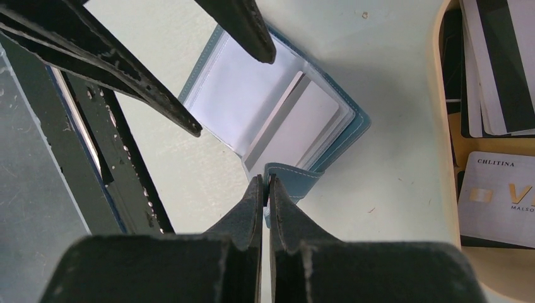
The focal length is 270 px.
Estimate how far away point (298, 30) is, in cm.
20.2
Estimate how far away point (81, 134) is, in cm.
31.4
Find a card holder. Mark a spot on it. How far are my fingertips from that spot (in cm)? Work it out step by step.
Where the fingertips would meet: at (266, 182), depth ~ 14.9 cm
Card holder: at (235, 88), depth ~ 22.5 cm
Ahead = object depth - fingertip depth = 22.5 - 14.9 = 7.6 cm
Right of the fingertips ~ -2.7 cm
Down from the fingertips ~ -6.9 cm
Straight-line distance = sqrt(ahead**2 + right**2 + down**2) = sqrt(7.6**2 + (-2.7)**2 + (-6.9)**2) = 10.6 cm
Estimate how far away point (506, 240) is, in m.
0.17
